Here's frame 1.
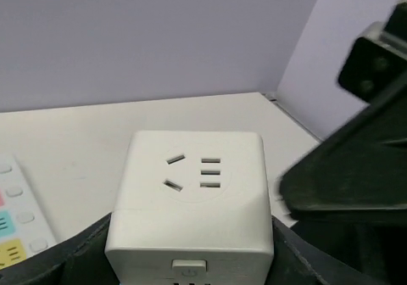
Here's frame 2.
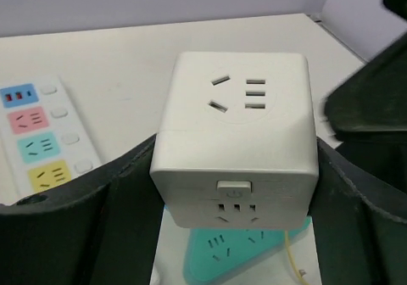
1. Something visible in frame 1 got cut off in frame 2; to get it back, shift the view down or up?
up
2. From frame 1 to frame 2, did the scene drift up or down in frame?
up
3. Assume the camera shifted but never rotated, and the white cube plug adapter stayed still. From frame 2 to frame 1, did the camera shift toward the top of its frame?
yes
